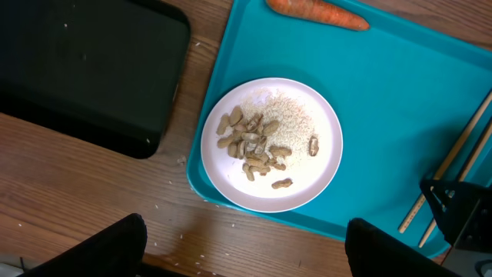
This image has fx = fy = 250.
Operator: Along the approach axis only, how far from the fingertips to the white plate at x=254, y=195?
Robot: 0.220 metres
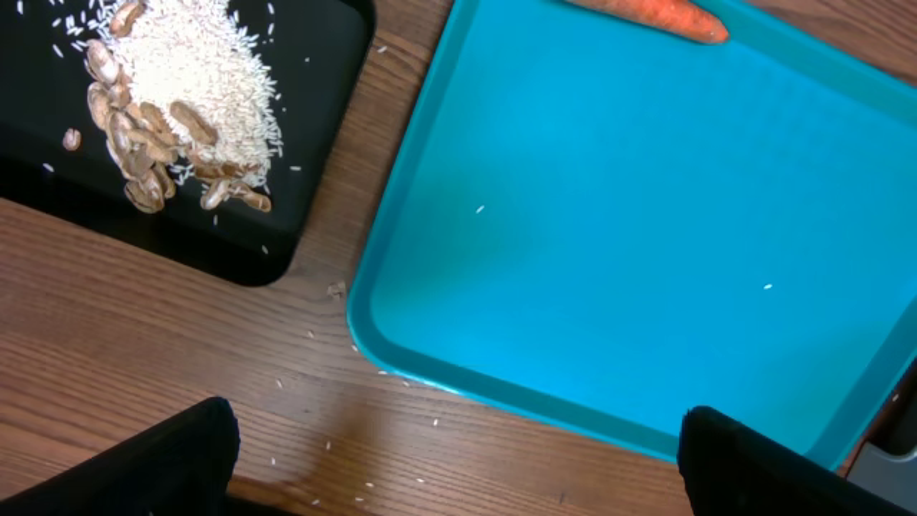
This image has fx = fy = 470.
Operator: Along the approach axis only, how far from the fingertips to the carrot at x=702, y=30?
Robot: 0.239 metres
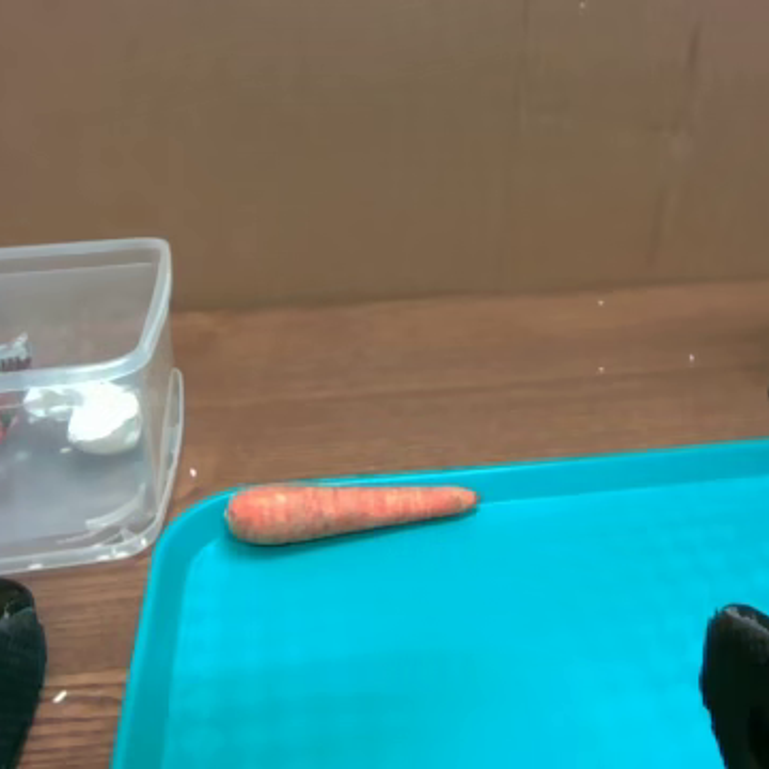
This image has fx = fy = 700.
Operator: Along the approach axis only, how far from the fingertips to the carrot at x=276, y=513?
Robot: 0.201 metres
